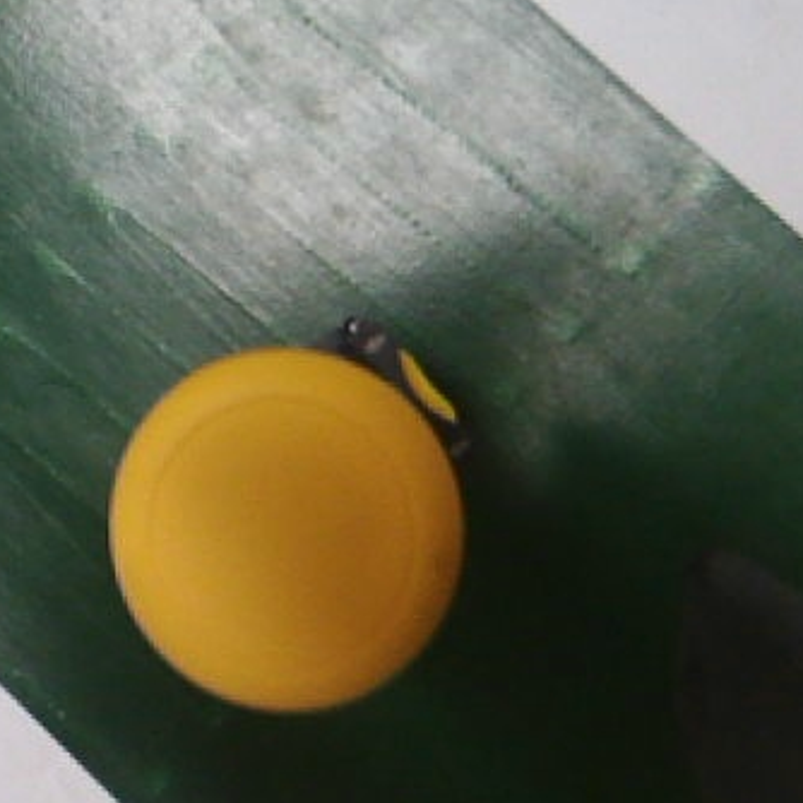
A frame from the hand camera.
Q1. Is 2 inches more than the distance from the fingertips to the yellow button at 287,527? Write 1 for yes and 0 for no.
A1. 1

